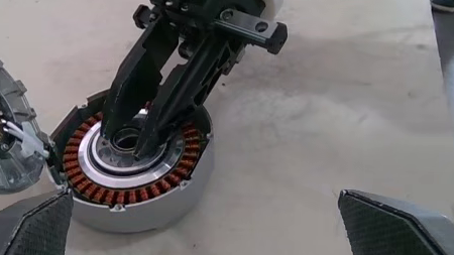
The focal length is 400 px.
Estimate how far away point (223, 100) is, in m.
0.28
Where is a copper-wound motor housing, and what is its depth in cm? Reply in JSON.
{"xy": [124, 194], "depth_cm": 20.2}
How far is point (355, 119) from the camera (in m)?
0.25
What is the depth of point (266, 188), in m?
0.23
